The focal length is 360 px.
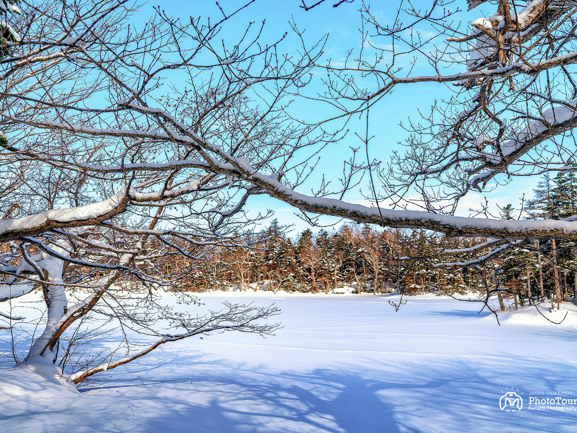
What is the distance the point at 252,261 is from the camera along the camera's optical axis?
4093 centimetres

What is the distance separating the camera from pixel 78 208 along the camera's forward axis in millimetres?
3443

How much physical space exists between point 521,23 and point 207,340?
1343cm

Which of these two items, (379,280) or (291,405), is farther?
(379,280)

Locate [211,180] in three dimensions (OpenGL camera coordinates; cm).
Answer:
(-102, 47, -473)

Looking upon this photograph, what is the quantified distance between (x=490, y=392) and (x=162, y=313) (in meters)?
6.79

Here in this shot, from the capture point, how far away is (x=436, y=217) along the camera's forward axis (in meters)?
2.79

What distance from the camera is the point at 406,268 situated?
501 cm

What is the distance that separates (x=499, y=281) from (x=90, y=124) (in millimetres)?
5096

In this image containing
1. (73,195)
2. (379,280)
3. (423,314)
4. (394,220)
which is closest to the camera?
(394,220)

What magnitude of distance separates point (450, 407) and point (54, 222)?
23.0 ft

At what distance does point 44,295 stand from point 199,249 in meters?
3.09

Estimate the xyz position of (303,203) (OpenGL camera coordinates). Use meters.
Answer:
(0.11, 0.10, -2.79)

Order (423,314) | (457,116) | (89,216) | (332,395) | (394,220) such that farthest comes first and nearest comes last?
1. (423,314)
2. (332,395)
3. (457,116)
4. (89,216)
5. (394,220)

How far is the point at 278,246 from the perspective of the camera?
21.3 ft

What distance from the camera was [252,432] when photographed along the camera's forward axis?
537 centimetres

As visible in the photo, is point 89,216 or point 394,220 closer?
point 394,220

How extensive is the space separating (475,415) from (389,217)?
216 inches

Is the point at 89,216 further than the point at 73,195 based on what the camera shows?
No

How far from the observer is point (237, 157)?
2.92 meters

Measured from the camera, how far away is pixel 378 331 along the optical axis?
1516 cm

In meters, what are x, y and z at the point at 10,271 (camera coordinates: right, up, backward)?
(-4.35, -0.86, -5.52)

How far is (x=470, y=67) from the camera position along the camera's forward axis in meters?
3.53
